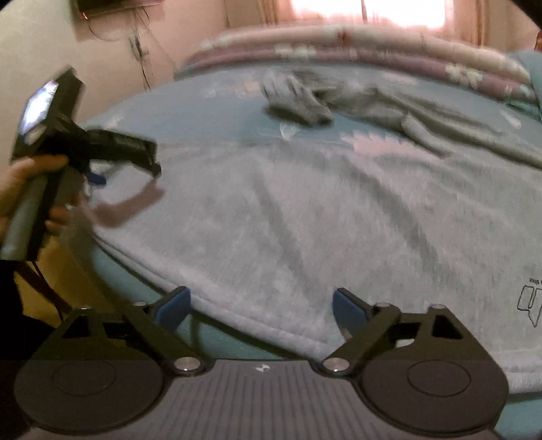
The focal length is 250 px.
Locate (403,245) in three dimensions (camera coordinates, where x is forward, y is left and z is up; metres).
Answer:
(0.165, -0.104, -0.010)

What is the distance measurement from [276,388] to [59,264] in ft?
4.281

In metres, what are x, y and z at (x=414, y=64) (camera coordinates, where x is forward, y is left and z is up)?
(0.658, -0.565, 0.626)

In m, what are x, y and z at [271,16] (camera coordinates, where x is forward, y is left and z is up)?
(1.855, -0.086, 2.194)

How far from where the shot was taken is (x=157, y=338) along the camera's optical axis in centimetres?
6.5

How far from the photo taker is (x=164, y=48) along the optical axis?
4.745 ft

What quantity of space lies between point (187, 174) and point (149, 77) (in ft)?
5.731

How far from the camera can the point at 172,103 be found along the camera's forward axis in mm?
614

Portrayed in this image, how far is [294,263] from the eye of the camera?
173 millimetres

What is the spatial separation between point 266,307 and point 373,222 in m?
0.105

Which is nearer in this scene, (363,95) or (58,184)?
(58,184)

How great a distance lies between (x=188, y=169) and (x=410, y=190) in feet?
0.798

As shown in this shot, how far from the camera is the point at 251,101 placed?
0.480 m

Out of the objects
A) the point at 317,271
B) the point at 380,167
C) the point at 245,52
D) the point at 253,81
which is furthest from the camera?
the point at 245,52

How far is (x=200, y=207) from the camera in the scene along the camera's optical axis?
23.2 cm

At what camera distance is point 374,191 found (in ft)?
0.683

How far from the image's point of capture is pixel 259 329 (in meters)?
0.140

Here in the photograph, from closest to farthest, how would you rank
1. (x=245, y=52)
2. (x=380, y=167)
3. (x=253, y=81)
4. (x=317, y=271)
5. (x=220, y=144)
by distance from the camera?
(x=317, y=271), (x=380, y=167), (x=220, y=144), (x=253, y=81), (x=245, y=52)

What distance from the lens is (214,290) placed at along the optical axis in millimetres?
165

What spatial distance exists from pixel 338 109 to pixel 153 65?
5.747ft

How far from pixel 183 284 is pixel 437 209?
0.711 feet

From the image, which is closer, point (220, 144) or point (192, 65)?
point (220, 144)
